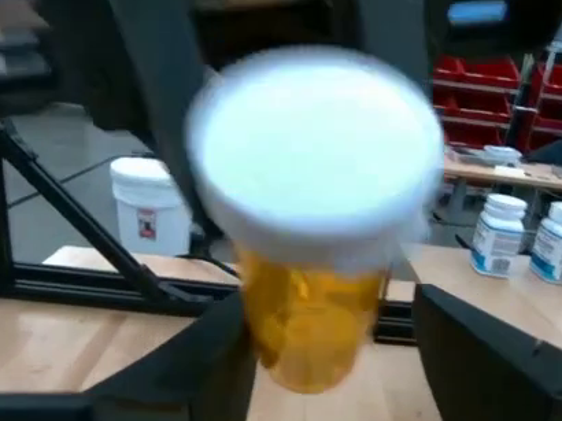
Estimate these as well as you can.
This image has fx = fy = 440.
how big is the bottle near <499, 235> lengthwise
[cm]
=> around 8.5 cm
